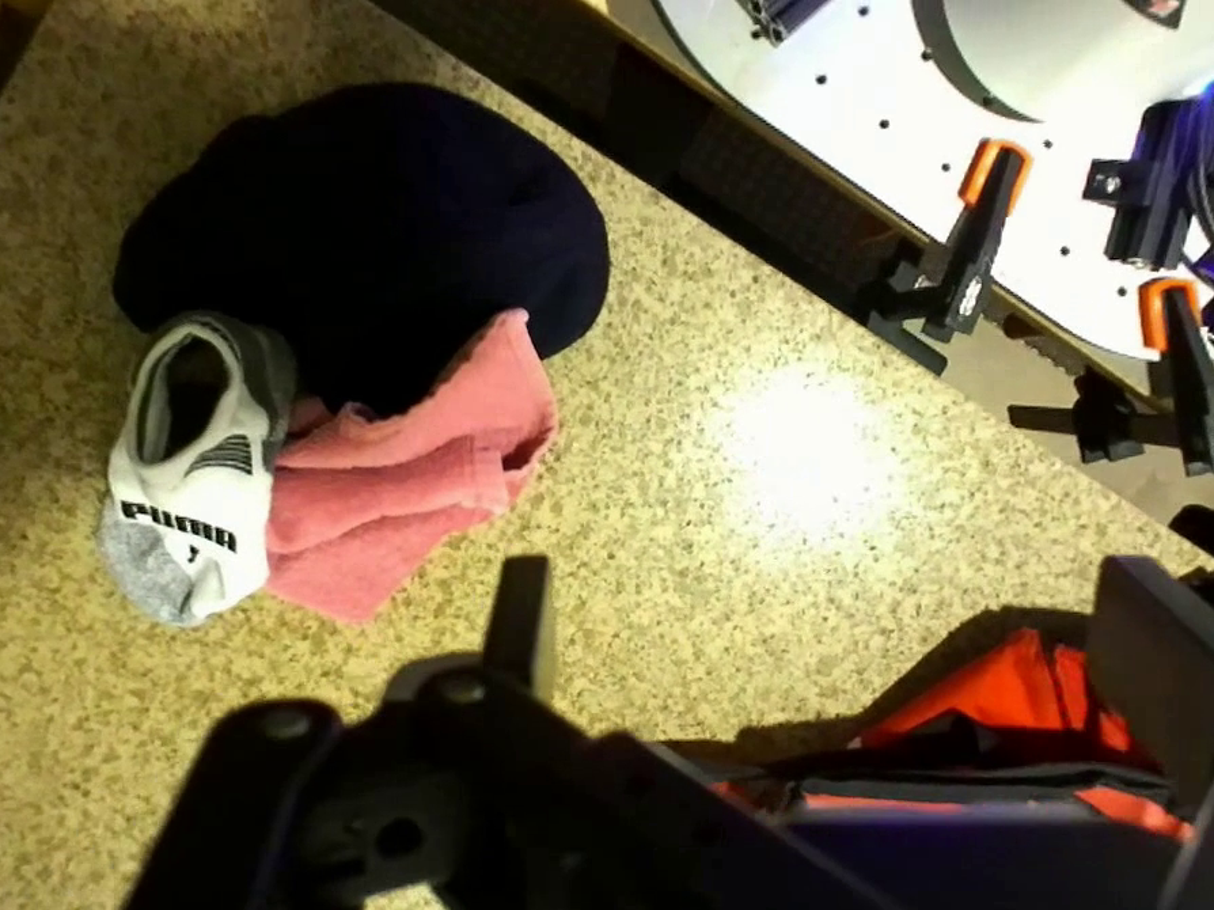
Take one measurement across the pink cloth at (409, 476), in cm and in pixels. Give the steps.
Actual span ≈ 15.1 cm
Opposite edges: (267, 541), (556, 411)
Span in the image = √((556 − 267)² + (541 − 411)²) = 317 px
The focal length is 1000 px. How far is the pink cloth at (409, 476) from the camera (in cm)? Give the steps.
Depth = focal length × actual span ÷ span in the image = 1000 × 15.1 ÷ 317 = 47.6 cm
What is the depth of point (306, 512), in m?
0.47
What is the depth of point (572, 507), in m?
0.53
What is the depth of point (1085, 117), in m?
0.50
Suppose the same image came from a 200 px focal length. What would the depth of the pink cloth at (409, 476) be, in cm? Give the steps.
Depth = focal length × actual span ÷ span in the image = 200 × 15.1 ÷ 317 = 9.5 cm
